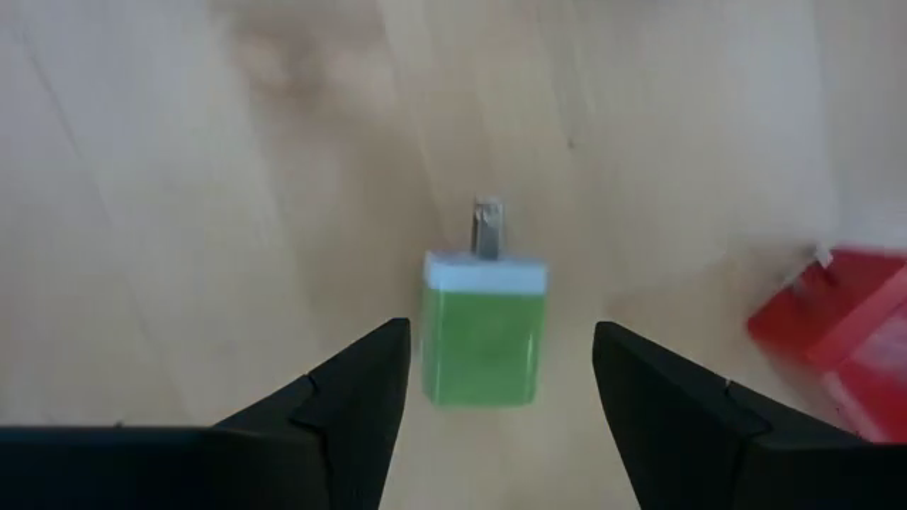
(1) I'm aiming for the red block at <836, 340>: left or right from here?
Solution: right
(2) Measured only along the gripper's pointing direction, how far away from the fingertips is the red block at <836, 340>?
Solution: 2.9 cm
